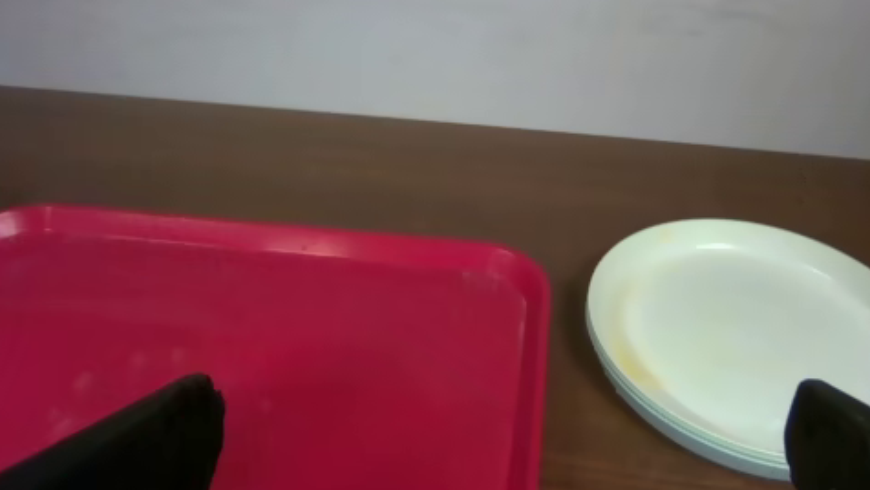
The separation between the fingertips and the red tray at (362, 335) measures 27.3 centimetres.
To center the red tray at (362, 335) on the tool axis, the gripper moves 8.3 centimetres to the left and 15.2 centimetres down.
